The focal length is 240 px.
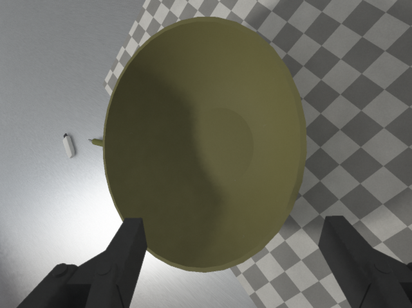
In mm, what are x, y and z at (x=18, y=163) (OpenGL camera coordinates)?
(-379, -19, -476)

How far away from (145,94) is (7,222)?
1.693ft

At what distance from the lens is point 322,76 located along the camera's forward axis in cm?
16.8

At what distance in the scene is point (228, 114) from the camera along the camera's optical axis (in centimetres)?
20.6

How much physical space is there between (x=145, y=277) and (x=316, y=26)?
297 millimetres

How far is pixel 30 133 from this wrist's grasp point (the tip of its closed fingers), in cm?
48.6

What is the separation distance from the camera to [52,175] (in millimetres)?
397

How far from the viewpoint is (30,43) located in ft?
1.443

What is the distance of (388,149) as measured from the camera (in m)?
0.148

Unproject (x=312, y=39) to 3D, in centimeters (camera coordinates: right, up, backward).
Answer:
(7.7, 8.3, -17.2)

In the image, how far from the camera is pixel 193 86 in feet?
0.699

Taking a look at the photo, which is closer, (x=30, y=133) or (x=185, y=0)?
(x=185, y=0)

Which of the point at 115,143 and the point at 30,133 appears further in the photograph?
the point at 30,133

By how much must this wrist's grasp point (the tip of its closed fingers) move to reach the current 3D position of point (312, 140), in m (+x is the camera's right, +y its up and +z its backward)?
(0.065, 0.046, -0.063)

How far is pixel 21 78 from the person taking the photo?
46.4cm

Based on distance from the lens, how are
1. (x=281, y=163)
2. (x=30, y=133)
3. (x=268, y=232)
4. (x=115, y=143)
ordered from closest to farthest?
(x=268, y=232), (x=281, y=163), (x=115, y=143), (x=30, y=133)

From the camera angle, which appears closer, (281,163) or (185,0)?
(281,163)

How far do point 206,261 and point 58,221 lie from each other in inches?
13.14

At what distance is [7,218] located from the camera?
0.509 meters

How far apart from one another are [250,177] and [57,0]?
43.0 cm

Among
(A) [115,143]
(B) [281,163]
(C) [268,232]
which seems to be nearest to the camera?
(C) [268,232]

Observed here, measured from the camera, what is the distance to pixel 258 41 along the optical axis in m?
0.132

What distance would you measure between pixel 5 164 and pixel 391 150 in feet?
2.187

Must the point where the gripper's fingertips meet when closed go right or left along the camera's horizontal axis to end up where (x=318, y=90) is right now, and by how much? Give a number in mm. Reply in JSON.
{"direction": "right", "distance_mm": 69}

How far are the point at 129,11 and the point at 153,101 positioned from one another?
0.144 meters

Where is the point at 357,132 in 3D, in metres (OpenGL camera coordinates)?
(0.101, 0.014, -0.157)
